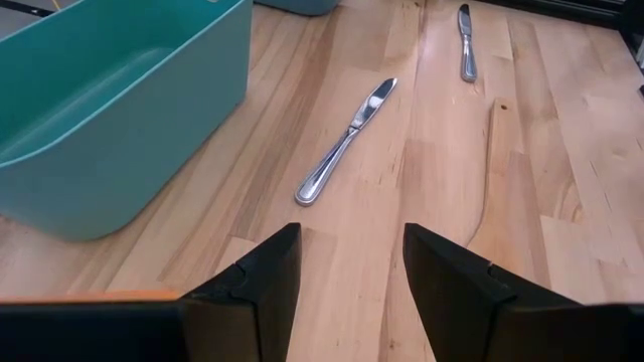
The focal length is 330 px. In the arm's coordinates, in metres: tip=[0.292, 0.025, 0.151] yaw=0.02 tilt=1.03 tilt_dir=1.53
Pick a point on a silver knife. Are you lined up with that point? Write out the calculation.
Silver knife: pixel (312, 186)
Where the gripper would land if it went straight down: (319, 347)
Error right in the picture ~ -0.008 m
Error up in the picture ~ 0.133 m
Picture right, in the arm's axes = (cos(yaw), sin(yaw)) = (cos(0.02), sin(0.02)) = (1.000, 0.020)
Picture up, in the arm's axes = (-sin(yaw), cos(yaw)) = (-0.020, 1.000)
Move = error right * picture right + error up * picture up = -0.008 * (1.000, 0.020) + 0.133 * (-0.020, 1.000) = (-0.011, 0.133) m
Target = tip + move = (0.292, 0.025) + (-0.011, 0.133) = (0.281, 0.158) m
Distance to move = sqrt((-0.011)**2 + 0.133**2) = 0.133 m
Lined up (within 0.02 m)? 0.133 >= 0.02, so no
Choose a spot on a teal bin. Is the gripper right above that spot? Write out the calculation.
Teal bin: pixel (124, 71)
Where the gripper would land if it went straight down: (319, 347)
Error right in the picture ~ -0.225 m
Error up in the picture ~ 0.275 m
Picture right, in the arm's axes = (cos(yaw), sin(yaw)) = (cos(0.02), sin(0.02)) = (1.000, 0.020)
Picture up, in the arm's axes = (-sin(yaw), cos(yaw)) = (-0.020, 1.000)
Move = error right * picture right + error up * picture up = -0.225 * (1.000, 0.020) + 0.275 * (-0.020, 1.000) = (-0.231, 0.271) m
Target = tip + move = (0.292, 0.025) + (-0.231, 0.271) = (0.061, 0.296) m
Distance to move = sqrt((-0.231)**2 + 0.271**2) = 0.356 m
Lined up (within 0.02 m)? 0.356 >= 0.02, so no
